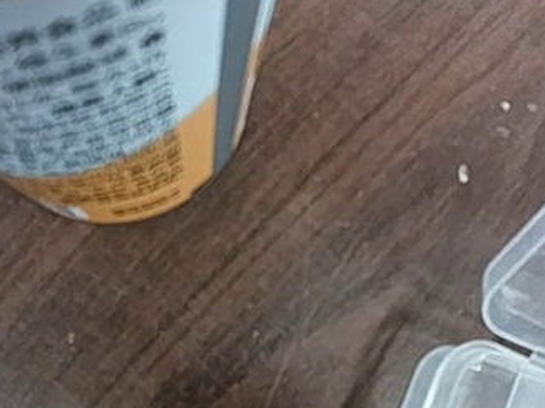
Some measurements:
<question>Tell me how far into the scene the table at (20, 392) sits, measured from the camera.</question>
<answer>100mm</answer>
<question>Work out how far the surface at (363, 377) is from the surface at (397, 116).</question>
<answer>56mm</answer>
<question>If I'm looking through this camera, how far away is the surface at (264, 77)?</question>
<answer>118mm</answer>
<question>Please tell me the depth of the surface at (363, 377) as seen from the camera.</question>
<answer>110mm</answer>
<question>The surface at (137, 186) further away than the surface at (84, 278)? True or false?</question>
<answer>false</answer>
